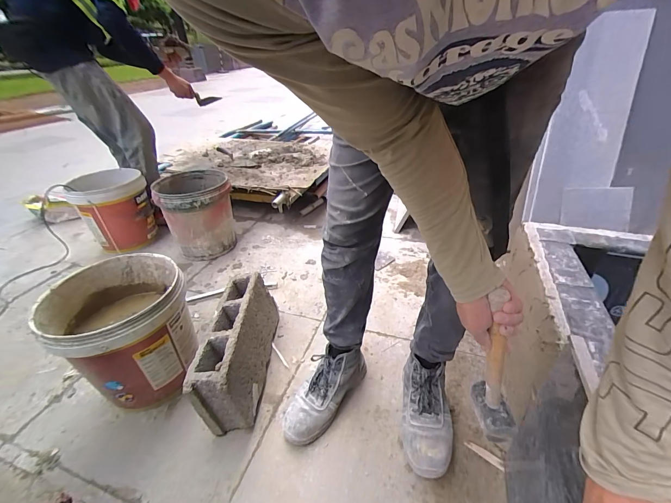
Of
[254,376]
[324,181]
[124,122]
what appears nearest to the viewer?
[254,376]

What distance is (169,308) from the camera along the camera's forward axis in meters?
0.749

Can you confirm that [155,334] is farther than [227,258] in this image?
No

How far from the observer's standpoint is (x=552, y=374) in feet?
1.685

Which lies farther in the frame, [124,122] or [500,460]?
[124,122]

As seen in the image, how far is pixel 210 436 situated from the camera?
785mm

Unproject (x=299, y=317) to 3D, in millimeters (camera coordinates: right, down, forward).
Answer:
(-128, 235, 1111)

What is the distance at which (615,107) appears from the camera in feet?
3.106

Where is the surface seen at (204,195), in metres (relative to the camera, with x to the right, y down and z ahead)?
(-0.517, -0.220, 1.233)

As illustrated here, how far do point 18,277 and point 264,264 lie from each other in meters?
1.129

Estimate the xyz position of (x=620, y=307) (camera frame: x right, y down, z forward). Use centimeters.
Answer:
(75.7, 14.8, 83.1)

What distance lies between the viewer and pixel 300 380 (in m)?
0.888

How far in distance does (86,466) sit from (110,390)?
0.171 meters

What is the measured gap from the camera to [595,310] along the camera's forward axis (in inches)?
24.28

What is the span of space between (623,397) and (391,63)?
34.6 cm

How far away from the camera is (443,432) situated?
0.702 meters

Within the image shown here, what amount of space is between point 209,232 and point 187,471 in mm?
910

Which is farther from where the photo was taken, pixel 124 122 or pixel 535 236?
pixel 124 122

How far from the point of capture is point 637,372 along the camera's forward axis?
26.5 cm

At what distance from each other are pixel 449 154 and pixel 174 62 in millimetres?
1835

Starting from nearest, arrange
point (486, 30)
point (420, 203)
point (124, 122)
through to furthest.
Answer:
point (486, 30)
point (420, 203)
point (124, 122)

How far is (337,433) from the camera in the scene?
0.767 metres

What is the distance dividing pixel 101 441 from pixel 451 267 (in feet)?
3.053
